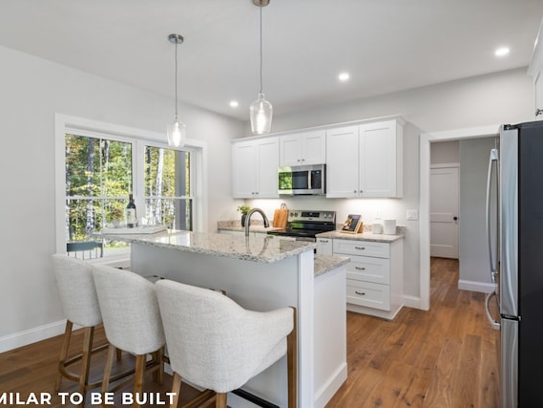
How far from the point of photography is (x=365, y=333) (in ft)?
10.2

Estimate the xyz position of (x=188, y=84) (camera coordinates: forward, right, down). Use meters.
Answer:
(3.64, -0.99, -1.42)

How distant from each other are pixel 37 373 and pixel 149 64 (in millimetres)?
2893

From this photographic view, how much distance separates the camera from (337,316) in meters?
2.16

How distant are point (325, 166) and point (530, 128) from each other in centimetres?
261

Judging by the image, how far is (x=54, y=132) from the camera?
10.2ft

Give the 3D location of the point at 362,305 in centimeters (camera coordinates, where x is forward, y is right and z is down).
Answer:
(360, 108, 120)

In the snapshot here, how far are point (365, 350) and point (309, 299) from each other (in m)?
1.43

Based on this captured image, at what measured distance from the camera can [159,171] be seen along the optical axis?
4.31 m

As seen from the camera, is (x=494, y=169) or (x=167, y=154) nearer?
(x=494, y=169)

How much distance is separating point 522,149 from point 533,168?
4.7 inches

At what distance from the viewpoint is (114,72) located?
3304mm

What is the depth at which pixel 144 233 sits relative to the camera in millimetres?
2359

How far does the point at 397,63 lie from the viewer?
3.06 meters

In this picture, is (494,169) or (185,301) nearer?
(185,301)

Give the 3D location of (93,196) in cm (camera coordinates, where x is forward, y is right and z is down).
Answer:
(356, -205, -9)

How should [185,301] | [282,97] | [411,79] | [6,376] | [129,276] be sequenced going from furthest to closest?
[282,97] → [411,79] → [6,376] → [129,276] → [185,301]

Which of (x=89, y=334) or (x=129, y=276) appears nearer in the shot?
(x=129, y=276)

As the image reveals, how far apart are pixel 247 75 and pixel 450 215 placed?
5.83 metres

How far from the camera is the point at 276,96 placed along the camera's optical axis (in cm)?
406

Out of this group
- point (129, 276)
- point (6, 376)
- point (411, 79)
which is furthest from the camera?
point (411, 79)

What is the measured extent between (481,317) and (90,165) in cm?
483

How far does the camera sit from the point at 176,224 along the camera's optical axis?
4.51 metres
